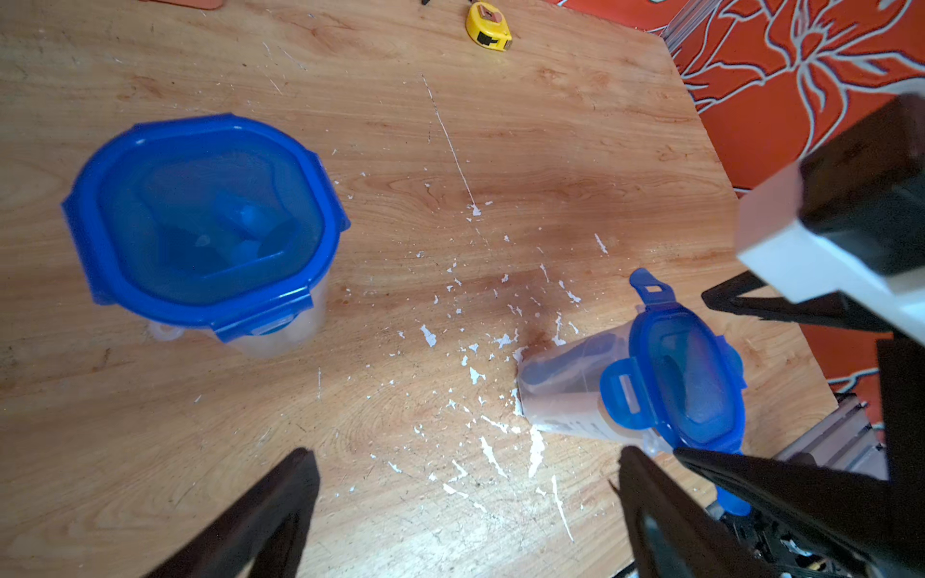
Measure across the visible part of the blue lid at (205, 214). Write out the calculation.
Physical size ~ 8.4 cm
Edges: (172, 324), (235, 116)
Size in pixels = sqrt((235 - 172)**2 + (324 - 116)**2) = 217 px
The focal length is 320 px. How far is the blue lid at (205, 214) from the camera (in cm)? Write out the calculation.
Depth = focal length * physical size / size in pixels = 320 * 8.4 / 217 = 12.4 cm
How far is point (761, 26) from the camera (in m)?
0.598
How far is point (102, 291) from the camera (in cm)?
10.7
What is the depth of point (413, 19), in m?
0.411
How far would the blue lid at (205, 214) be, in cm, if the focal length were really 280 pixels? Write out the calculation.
Depth = focal length * physical size / size in pixels = 280 * 8.4 / 217 = 10.8 cm
